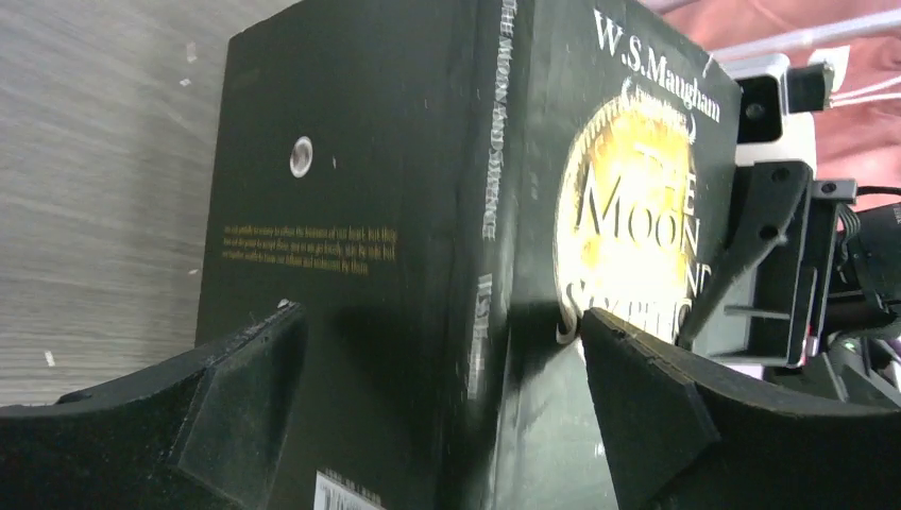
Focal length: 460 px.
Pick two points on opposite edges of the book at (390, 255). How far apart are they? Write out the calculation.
True size ≈ 22.5 cm
Opposite edges: (205, 255), (714, 255)
Size in pixels = 714 - 205 = 509 px
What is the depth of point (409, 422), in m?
0.122
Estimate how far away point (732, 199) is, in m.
0.228
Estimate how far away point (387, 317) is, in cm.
13.0
